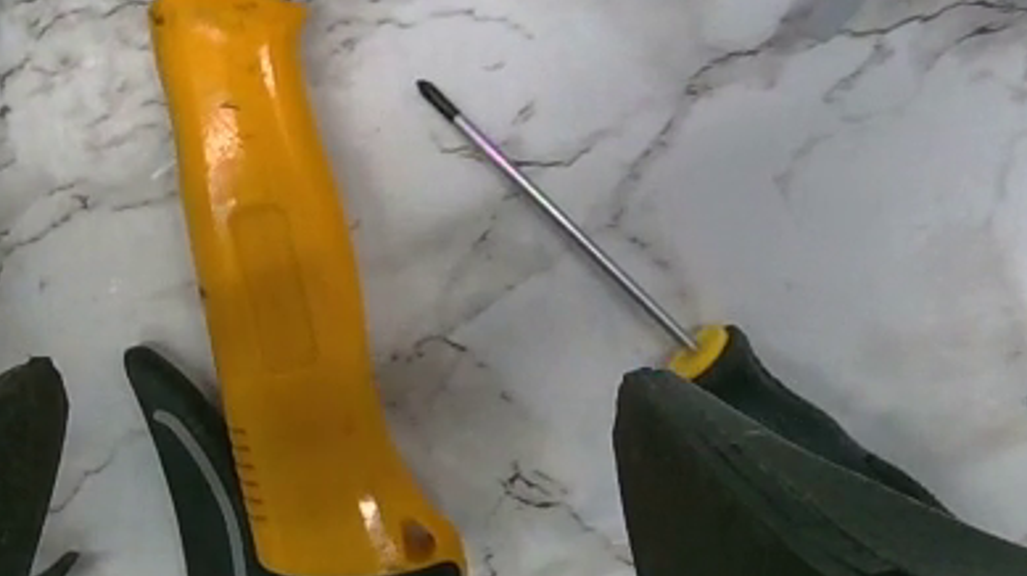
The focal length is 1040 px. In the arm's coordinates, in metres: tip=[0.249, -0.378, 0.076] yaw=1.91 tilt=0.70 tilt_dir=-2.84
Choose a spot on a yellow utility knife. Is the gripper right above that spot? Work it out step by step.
Yellow utility knife: at (281, 315)
Going straight down, the gripper lands at: (344, 324)
Gap right in the picture ~ -0.012 m
Gap up in the picture ~ 0.002 m
Picture right, in the arm's axes = (cos(yaw), sin(yaw)) = (cos(1.91), sin(1.91)) = (-0.333, 0.943)
Picture up, in the arm's axes = (-sin(yaw), cos(yaw)) = (-0.943, -0.333)
Move = gap right * picture right + gap up * picture up = -0.012 * (-0.333, 0.943) + 0.002 * (-0.943, -0.333) = (0.002, -0.012) m
Target = tip + move = (0.249, -0.378) + (0.002, -0.012) = (0.251, -0.390) m
Length of the move = sqrt(0.002**2 + (-0.012)**2) = 0.012 m
Lined up (within 0.02 m)? 0.012 < 0.02, so yes
